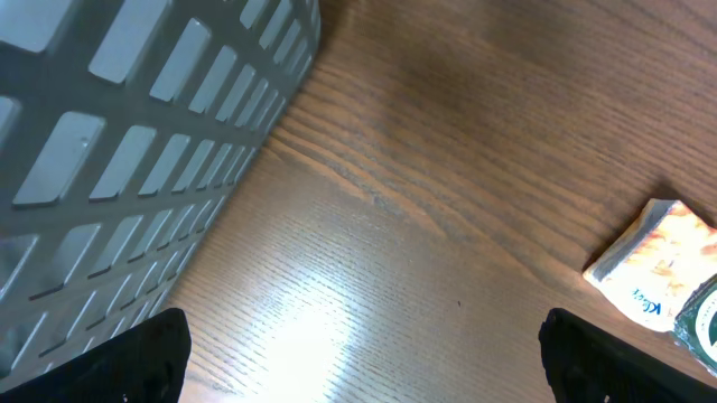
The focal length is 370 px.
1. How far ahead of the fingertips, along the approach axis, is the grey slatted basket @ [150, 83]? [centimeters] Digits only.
4.9
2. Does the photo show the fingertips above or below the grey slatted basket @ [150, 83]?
below
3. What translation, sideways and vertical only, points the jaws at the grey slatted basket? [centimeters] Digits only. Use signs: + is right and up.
(-6.7, +5.6)
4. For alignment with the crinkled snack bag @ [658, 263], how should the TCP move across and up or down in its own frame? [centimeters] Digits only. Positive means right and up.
(+19.1, -6.5)
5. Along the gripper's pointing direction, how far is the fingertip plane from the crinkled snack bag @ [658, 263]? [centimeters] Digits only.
12.0
